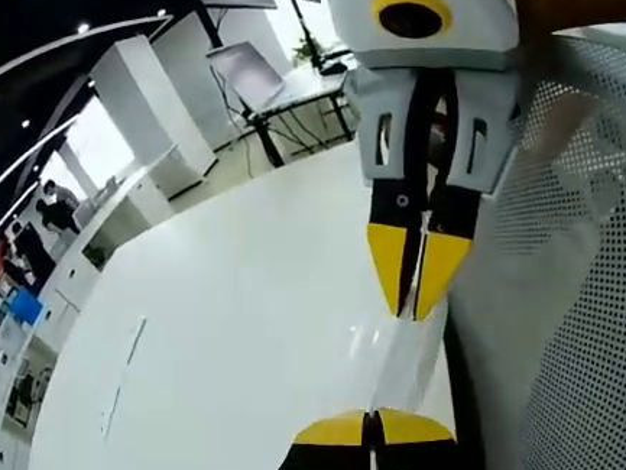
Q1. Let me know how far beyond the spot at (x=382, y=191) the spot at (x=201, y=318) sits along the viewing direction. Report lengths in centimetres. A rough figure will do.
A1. 34

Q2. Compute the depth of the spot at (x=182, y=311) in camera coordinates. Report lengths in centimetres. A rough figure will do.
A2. 52

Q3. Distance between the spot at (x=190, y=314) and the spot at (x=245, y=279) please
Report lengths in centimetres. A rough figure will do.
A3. 12

